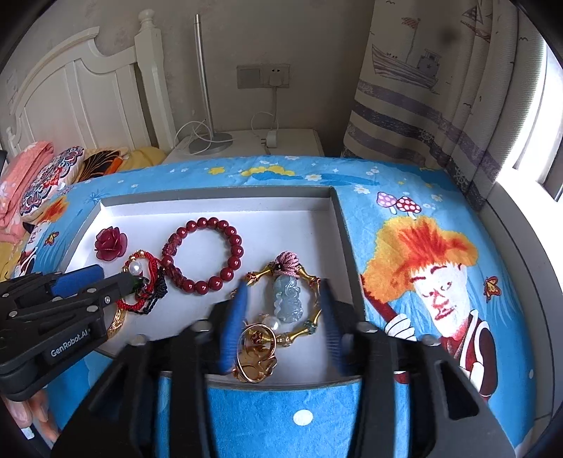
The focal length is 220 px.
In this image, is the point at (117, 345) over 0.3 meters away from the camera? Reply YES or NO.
NO.
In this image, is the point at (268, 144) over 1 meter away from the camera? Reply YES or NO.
NO.
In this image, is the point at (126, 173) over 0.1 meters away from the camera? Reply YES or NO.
YES.
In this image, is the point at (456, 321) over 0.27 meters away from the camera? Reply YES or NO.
NO.
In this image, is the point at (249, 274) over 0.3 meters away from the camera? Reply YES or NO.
NO.
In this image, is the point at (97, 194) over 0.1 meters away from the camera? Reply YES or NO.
YES.
